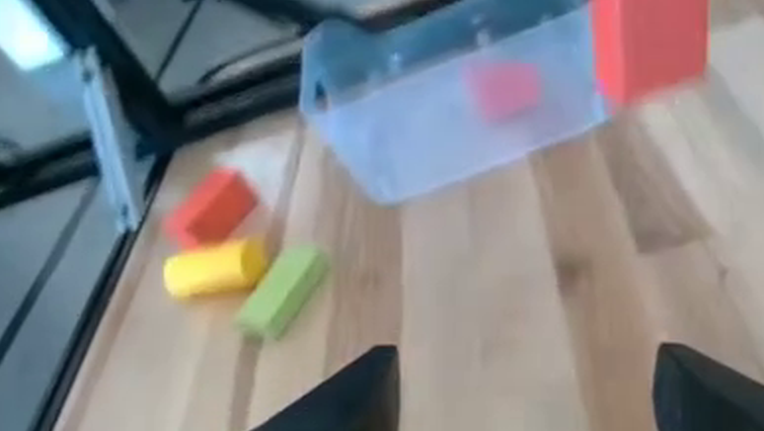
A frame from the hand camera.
Operator: To set a cup down right next to the yellow block at x=218, y=269, which side of the image should it go on, right or left?
Robot: left
Operator: Suppose you stand behind the camera facing the same way. Which shoulder, left or right, is the yellow block at x=218, y=269 closer to?
Robot: left
